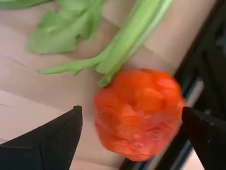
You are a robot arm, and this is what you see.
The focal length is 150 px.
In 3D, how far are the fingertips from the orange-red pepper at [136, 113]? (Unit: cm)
roughly 0.6 cm
